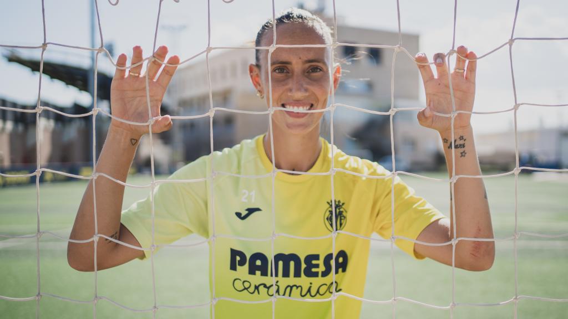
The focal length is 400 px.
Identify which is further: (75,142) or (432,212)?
(75,142)

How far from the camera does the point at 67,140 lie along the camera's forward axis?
793 inches

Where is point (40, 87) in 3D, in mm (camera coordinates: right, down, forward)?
(-867, -255, 1415)

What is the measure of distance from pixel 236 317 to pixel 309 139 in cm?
75

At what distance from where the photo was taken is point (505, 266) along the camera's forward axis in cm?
370

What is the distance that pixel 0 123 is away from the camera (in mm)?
15500

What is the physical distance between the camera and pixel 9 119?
52.1ft

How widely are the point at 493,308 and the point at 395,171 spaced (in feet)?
6.52

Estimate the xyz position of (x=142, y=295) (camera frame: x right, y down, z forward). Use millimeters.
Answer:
(-1059, 1017, 2973)

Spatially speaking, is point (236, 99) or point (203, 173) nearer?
point (203, 173)

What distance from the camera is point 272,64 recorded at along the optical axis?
1543mm

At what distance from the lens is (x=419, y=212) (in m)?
1.46

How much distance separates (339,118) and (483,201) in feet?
71.2

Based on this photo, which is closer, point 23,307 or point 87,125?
point 23,307

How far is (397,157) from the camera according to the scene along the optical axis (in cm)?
2428

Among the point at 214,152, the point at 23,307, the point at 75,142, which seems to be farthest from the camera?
the point at 75,142

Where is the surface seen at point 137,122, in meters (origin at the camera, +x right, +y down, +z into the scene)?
(-0.48, -0.12, 1.30)

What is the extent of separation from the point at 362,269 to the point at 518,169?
0.67 metres

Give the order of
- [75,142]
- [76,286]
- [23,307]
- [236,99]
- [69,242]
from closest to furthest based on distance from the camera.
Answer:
[69,242]
[23,307]
[76,286]
[75,142]
[236,99]

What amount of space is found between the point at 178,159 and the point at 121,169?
26.8 meters

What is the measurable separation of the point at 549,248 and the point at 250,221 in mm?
4204

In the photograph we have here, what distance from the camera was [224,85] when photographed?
1115 inches

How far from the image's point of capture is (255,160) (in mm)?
1673
